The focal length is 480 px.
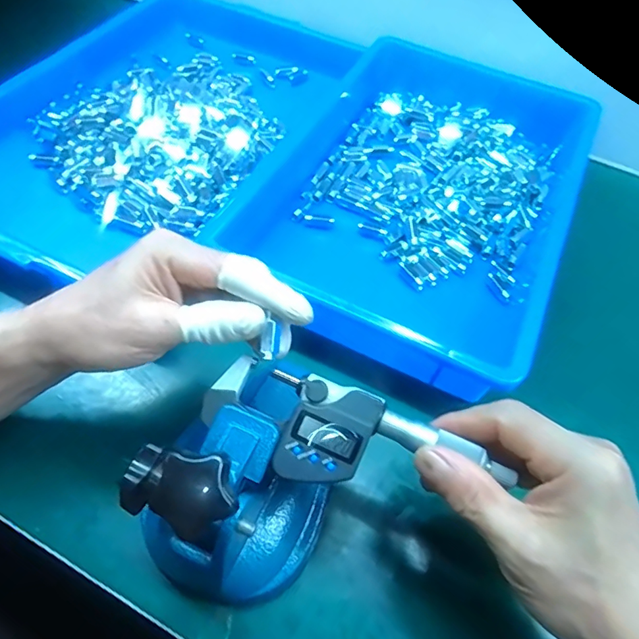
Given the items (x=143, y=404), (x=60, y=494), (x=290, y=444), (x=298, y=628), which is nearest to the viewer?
(x=290, y=444)

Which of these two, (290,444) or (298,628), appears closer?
(290,444)

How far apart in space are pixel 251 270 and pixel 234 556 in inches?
6.26

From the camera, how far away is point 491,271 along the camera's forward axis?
42.2 centimetres

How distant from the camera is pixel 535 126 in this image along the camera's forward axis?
51.3 centimetres

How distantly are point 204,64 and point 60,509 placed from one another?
495 mm

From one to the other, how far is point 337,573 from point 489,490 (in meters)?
0.12

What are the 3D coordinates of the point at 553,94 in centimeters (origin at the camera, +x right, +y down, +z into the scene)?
(24.1, -23.3, 49.9)

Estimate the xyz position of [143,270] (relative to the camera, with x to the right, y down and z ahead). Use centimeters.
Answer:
(-9.2, -2.6, 25.3)

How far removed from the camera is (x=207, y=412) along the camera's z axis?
265mm

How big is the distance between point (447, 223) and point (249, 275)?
9.78 inches

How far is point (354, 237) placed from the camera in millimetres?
442

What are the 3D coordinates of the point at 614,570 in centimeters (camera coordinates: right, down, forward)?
(12.3, 10.5, 20.2)

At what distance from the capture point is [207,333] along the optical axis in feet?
0.84

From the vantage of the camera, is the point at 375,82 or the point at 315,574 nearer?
the point at 315,574

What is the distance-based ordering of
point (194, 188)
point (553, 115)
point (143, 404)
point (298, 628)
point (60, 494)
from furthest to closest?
point (553, 115)
point (194, 188)
point (143, 404)
point (60, 494)
point (298, 628)

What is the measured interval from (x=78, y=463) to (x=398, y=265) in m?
0.29

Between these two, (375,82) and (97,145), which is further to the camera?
(375,82)

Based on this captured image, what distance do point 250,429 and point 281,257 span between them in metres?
0.22

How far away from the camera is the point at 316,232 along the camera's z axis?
446mm

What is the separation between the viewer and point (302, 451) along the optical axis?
0.25m

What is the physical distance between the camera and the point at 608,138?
58.2 cm

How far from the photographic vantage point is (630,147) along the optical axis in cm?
57.4
